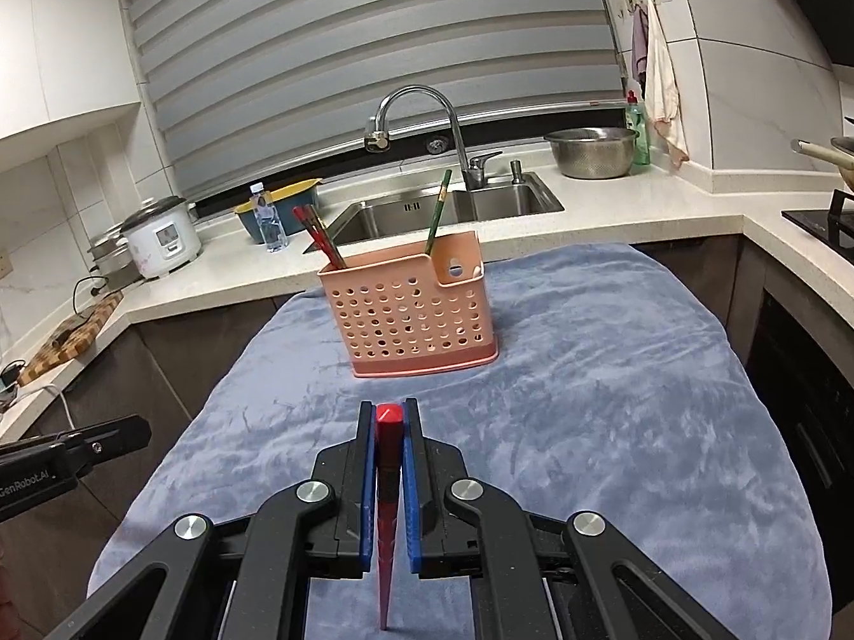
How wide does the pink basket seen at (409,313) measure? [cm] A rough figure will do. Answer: about 18 centimetres
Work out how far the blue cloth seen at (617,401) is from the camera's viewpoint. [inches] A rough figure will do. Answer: about 13 inches
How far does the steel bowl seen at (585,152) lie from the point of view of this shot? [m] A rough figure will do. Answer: about 0.84 metres
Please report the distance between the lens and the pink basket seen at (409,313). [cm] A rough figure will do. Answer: about 44 centimetres
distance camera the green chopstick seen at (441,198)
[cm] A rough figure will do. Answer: about 43 centimetres
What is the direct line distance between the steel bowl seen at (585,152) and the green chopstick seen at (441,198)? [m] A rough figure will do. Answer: about 0.65 metres
